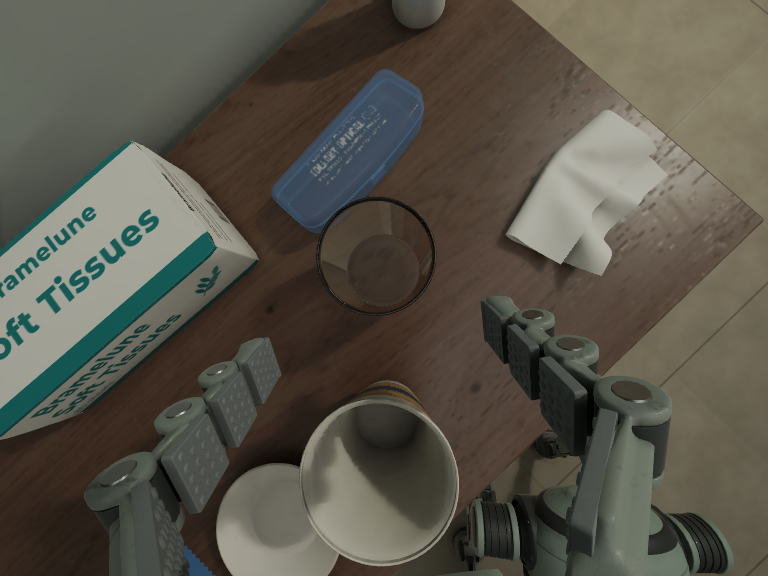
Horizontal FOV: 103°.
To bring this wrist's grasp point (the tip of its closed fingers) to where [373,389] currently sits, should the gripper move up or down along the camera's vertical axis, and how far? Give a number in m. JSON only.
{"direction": "down", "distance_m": 0.048}

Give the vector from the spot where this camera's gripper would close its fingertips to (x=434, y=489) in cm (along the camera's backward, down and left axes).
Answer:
(-4.7, 10.1, -3.5)

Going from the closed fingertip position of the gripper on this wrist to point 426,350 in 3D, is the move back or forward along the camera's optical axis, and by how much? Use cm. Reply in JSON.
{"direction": "forward", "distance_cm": 13.8}

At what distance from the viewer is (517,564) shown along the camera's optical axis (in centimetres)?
105.1

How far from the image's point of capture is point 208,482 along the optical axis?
95mm

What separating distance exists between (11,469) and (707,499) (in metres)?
1.71

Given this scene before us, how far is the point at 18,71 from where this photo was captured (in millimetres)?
207

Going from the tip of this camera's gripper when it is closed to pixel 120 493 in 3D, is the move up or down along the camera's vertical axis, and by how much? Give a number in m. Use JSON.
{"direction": "down", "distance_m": 0.024}

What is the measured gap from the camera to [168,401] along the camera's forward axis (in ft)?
0.97

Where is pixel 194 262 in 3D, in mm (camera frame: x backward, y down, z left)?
(-230, -19, 142)

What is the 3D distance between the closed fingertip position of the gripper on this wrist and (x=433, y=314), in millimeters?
148

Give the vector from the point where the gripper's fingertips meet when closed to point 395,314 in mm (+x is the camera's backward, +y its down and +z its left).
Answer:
(-142, -2, -14)

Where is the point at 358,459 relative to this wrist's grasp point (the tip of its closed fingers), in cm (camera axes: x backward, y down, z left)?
(-9.9, 11.1, 1.7)

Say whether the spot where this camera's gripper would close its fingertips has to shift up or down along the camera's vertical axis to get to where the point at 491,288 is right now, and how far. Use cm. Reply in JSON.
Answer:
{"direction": "up", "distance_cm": 2.6}

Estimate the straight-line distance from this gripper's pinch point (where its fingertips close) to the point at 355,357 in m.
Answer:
0.15

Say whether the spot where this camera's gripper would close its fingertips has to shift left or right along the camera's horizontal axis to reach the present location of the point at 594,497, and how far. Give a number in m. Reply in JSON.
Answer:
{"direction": "right", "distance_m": 0.041}

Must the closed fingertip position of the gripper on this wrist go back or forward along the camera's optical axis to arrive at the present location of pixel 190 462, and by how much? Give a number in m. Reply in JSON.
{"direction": "back", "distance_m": 0.058}

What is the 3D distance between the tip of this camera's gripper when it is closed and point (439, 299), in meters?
0.15

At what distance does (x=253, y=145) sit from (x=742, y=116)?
170.3cm

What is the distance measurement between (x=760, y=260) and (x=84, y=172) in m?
1.78
